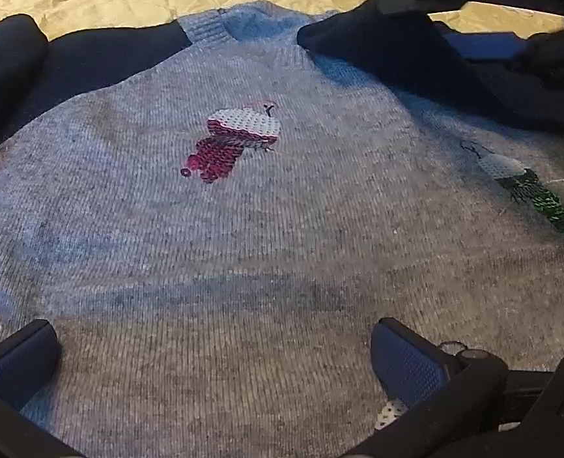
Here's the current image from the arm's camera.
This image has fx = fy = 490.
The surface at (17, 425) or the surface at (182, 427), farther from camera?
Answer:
The farther one is the surface at (182, 427).
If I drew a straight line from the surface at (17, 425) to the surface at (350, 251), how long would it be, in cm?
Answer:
My estimate is 12 cm.
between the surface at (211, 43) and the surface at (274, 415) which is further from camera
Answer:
The surface at (211, 43), by depth.
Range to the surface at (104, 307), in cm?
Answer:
Depth: 13 cm.
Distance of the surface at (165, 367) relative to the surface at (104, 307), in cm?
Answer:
That's roughly 3 cm.
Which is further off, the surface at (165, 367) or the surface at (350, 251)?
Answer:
The surface at (350, 251) is farther.
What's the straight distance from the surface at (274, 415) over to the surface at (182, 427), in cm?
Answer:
Best guess: 2 cm.
